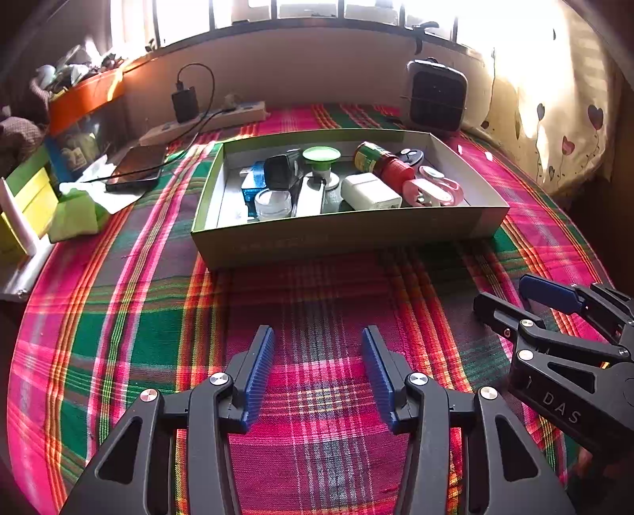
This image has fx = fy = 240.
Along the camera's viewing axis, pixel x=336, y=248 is 6.2 in out.
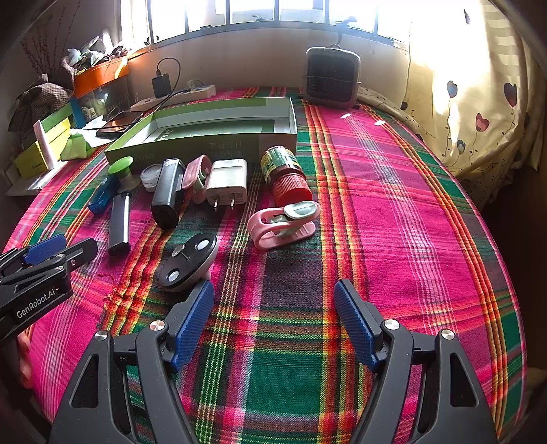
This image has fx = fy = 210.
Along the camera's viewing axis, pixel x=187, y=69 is 18.9 in out.
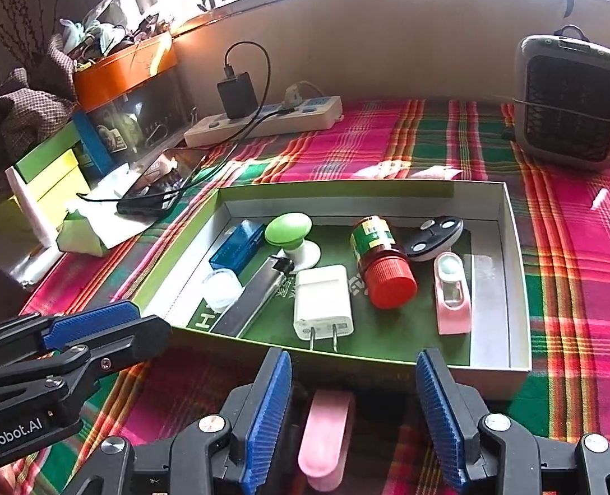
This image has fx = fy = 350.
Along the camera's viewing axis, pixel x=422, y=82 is 18.4 in out.
